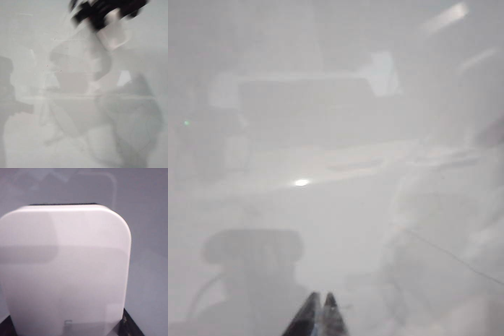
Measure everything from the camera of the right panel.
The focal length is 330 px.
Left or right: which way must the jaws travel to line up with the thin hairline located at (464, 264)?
Looks like right.

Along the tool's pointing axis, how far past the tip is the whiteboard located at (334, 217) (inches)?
6.3 in ahead.

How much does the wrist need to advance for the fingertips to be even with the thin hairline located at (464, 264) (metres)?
The thin hairline located at (464, 264) is 0.210 m ahead.

